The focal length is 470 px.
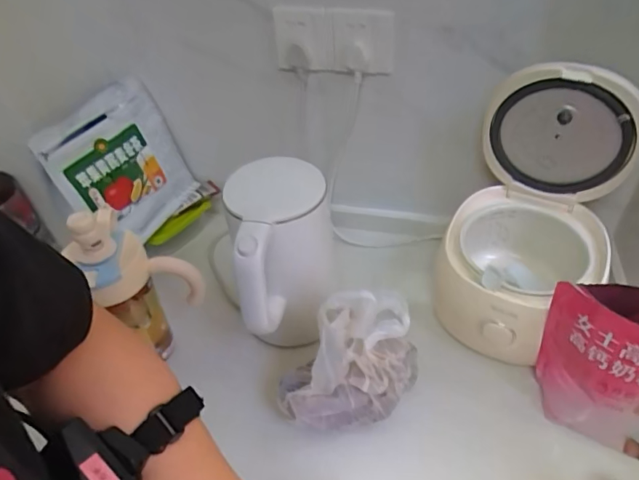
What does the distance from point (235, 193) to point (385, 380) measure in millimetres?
305

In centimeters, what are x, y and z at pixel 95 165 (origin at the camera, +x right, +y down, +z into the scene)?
(-34.9, -11.7, 75.6)

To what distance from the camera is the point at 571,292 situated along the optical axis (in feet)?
1.608

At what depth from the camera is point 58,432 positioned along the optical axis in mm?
315

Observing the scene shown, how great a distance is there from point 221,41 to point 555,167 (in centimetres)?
56.2

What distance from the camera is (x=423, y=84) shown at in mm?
880

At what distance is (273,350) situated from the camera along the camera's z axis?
0.721 meters

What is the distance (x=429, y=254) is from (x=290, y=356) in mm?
318

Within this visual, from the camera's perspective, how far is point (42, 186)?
2.287ft

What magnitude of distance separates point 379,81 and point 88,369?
57.6cm

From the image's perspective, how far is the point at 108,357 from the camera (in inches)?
14.35

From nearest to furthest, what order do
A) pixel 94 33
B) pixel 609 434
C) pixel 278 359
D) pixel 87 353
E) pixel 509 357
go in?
pixel 87 353
pixel 609 434
pixel 509 357
pixel 278 359
pixel 94 33

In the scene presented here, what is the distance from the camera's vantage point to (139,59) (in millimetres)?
811

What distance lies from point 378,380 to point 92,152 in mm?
554

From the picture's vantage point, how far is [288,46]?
0.717 m

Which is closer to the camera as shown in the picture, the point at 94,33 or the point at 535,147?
the point at 535,147

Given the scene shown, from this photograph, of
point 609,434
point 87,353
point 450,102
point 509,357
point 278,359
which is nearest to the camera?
point 87,353

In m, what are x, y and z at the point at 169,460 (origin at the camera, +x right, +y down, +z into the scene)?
(-0.105, 0.155, 0.342)

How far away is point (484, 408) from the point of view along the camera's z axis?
2.075 ft

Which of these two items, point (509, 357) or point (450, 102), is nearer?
point (509, 357)

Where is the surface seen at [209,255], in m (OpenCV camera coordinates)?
(-0.204, 0.029, 0.891)

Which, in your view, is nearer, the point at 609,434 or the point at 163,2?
the point at 609,434

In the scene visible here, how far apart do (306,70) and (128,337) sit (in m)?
0.513
